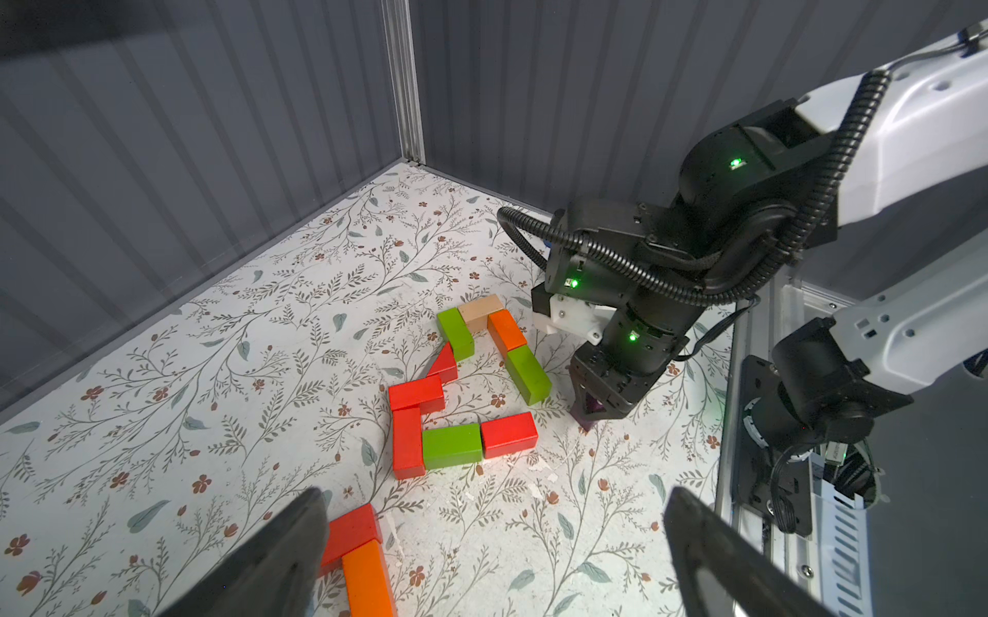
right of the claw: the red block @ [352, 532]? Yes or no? no
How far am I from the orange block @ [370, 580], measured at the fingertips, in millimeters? I'd put it at 265 mm.
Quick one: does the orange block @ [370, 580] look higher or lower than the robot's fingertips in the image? In the image, the orange block @ [370, 580] appears lower than the robot's fingertips.
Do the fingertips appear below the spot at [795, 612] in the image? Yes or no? No.
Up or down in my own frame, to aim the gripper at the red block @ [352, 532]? Shift down.
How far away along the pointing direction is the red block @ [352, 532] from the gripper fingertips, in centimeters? The red block @ [352, 532] is 12.5 cm ahead.
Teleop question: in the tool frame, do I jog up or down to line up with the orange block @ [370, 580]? Move down.
